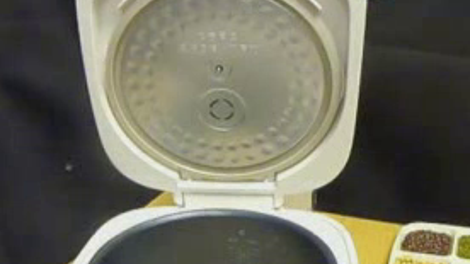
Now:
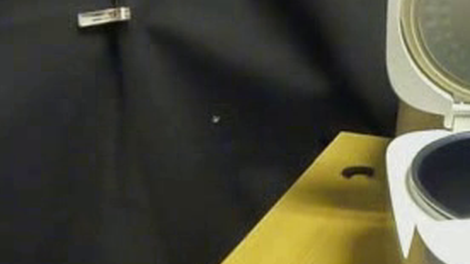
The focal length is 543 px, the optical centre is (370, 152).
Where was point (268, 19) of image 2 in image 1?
hidden
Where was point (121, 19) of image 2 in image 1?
out of view
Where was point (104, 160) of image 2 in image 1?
out of view
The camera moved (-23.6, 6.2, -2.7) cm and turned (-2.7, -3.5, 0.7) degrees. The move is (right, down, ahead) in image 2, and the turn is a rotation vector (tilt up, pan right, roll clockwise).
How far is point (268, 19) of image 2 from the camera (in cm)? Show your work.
Match in image 1: hidden, so can't triangulate
Estimated depth ~ 88.4 cm
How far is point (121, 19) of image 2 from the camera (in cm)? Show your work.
Match in image 1: out of view, so can't triangulate
Estimated depth ~ 82.6 cm
